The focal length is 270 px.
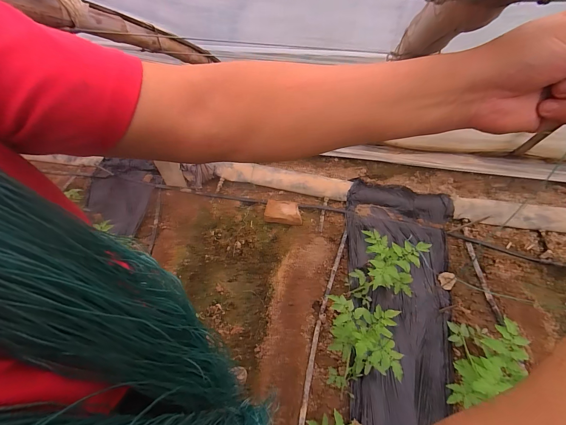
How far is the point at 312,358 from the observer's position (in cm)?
103.0

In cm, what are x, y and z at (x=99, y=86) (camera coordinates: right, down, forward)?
(-13.0, -8.9, 19.1)

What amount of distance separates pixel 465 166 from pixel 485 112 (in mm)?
1425

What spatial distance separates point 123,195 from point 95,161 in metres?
0.299

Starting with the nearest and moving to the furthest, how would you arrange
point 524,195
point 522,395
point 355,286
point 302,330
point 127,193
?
point 522,395 < point 302,330 < point 355,286 < point 524,195 < point 127,193

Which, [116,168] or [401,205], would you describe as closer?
[401,205]

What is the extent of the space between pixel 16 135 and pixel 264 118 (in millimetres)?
185

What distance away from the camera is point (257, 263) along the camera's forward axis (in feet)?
4.554

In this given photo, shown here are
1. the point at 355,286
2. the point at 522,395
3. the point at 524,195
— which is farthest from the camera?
the point at 524,195

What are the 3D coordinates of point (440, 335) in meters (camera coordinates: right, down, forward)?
(0.641, 0.501, 1.099)

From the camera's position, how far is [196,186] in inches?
60.30

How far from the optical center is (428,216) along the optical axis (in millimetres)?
1320

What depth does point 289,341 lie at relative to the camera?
1067 mm

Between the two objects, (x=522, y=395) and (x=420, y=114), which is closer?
(x=522, y=395)

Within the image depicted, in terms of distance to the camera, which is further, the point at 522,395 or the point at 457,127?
the point at 457,127

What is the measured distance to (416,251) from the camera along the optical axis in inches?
41.37

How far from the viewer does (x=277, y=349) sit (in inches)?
41.82

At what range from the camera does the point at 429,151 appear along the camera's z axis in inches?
58.52

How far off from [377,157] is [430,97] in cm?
133.8

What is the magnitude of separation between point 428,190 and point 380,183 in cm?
24.0

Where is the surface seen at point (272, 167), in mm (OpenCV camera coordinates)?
(-61, -256, 1529)

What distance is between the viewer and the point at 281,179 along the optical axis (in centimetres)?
147.9

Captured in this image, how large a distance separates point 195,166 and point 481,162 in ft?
4.944
